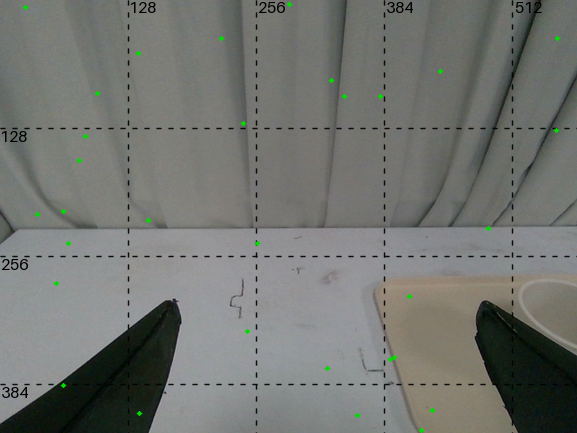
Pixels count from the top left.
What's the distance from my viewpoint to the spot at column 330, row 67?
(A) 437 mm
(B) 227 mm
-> (A) 437 mm
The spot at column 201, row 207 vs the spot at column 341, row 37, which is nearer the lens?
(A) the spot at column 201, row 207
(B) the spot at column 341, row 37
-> (B) the spot at column 341, row 37
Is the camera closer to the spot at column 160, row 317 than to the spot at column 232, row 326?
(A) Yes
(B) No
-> (A) Yes
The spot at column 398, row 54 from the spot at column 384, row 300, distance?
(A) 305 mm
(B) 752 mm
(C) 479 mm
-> (A) 305 mm
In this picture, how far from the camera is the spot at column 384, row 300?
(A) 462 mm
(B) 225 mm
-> (A) 462 mm
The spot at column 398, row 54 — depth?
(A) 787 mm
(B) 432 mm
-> (B) 432 mm
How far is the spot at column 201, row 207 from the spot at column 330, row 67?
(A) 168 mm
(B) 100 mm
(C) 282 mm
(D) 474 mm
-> (C) 282 mm
